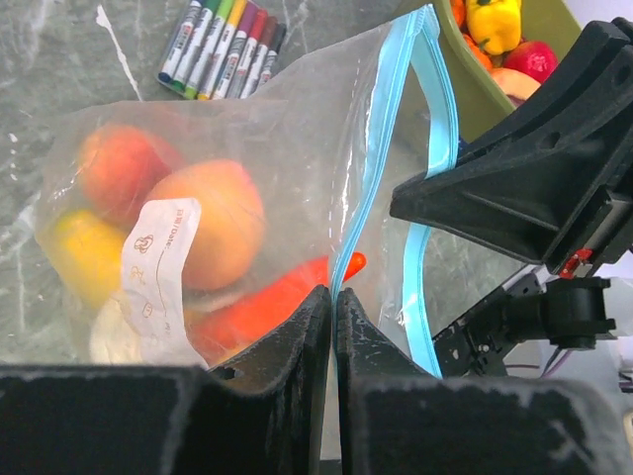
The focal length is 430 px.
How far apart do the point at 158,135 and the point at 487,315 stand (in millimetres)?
453

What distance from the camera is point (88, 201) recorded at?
1.124ft

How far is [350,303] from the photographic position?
0.400 ft

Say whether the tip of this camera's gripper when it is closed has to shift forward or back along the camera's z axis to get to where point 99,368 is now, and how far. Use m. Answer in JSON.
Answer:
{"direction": "back", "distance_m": 0.114}

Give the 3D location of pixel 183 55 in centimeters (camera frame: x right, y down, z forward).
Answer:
(-12.3, -16.9, 40.8)

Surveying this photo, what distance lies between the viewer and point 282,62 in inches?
19.07

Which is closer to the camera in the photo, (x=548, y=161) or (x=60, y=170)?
(x=548, y=161)

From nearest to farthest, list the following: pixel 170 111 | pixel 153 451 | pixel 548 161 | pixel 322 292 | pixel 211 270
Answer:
pixel 153 451
pixel 322 292
pixel 548 161
pixel 211 270
pixel 170 111

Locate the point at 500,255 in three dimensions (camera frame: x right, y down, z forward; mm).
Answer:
(280, 28, 625)

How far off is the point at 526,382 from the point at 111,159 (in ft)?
1.244

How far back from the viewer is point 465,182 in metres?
0.194

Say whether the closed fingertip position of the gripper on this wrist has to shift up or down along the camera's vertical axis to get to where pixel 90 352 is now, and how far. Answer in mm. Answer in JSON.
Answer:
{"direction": "down", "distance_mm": 66}

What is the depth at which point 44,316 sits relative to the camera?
319 mm

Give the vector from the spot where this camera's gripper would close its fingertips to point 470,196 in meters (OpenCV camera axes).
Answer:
(0.067, -0.038, 0.048)

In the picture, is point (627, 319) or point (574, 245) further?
point (627, 319)

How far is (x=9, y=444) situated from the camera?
32mm

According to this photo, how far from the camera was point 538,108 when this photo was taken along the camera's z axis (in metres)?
0.183

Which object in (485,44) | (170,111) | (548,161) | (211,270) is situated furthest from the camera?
(485,44)

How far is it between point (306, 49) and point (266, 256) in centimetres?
34.2

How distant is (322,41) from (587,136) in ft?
1.414

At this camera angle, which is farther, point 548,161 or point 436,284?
point 436,284

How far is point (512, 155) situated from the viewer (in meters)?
0.179

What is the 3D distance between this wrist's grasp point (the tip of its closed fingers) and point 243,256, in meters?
0.120

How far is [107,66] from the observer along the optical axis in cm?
38.1

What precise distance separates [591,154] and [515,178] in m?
0.031

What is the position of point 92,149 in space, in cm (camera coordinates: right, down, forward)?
(-17.8, -7.0, 35.5)

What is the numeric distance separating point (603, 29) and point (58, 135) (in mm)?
368
